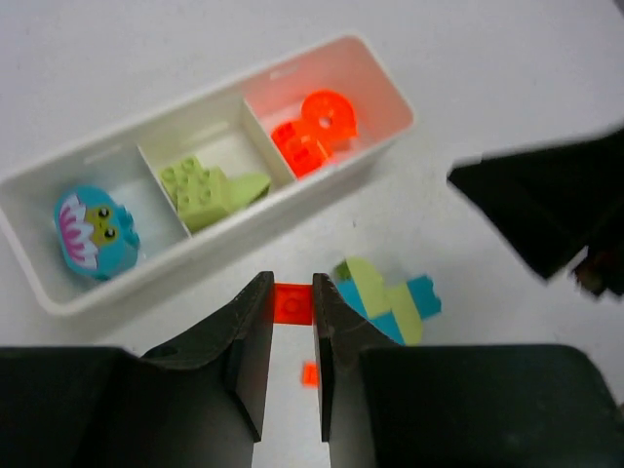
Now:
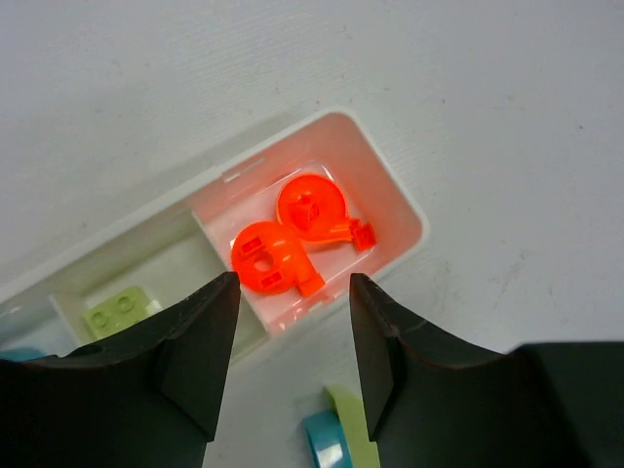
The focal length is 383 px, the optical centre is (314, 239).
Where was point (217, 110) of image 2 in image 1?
[256, 48]
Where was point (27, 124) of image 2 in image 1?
[113, 47]
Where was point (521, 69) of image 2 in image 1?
[488, 38]
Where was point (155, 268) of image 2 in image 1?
[207, 153]
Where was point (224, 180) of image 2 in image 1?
[270, 77]
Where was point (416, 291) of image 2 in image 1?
[409, 188]
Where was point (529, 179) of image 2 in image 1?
[496, 116]
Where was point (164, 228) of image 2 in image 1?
[222, 111]
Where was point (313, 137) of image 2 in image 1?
[332, 58]
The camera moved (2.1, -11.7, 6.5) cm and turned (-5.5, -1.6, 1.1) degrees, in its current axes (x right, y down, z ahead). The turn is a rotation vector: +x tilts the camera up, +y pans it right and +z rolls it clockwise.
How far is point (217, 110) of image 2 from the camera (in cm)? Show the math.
Same point in image 1: (256, 48)
Lens distortion: small
Without the rotation = (256, 48) rotated by (5.5, 1.6, -1.1) degrees = (260, 2)
Shift in y = 2 - 110 = -108 px
Pixels from centre = 2 - 239 = -237 px
Depth = (focal length * move down - pixels from centre * move ahead) / shift = (383 * (-11.7) - (-237) * 6.5) / (-108) = (-4481.1 - (-1540.5)) / (-108) = -2940.6 / (-108) = 27.2 cm
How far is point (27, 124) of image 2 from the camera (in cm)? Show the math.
Same point in image 1: (113, 47)
Lens distortion: small
Without the rotation = (113, 47) rotated by (5.5, 1.6, -1.1) degrees = (112, 6)
Shift in y = 6 - 124 = -118 px
Pixels from centre = 6 - 239 = -233 px
Depth = (focal length * move down - pixels from centre * move ahead) / shift = (383 * (-11.7) - (-233) * 6.5) / (-118) = (-4481.1 - (-1514.5)) / (-118) = -2966.6 / (-118) = 25.1 cm
